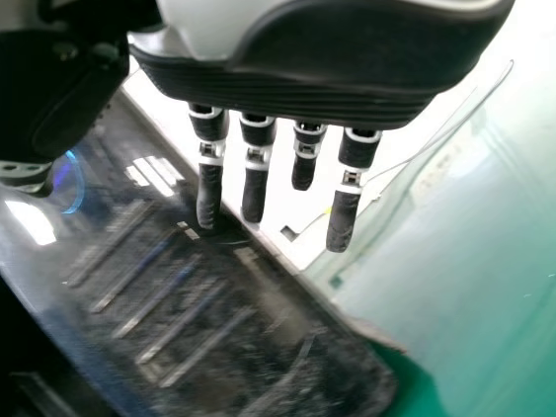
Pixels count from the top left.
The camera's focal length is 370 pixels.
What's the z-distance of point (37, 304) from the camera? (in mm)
Approx. 175 millimetres
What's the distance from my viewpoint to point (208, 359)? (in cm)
Approx. 17.2 centimetres
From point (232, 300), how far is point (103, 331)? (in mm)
Approx. 71 millimetres
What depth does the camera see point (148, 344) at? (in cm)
Approx. 17.3 centimetres
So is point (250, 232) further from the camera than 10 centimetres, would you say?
Yes
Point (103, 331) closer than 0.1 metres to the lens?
No
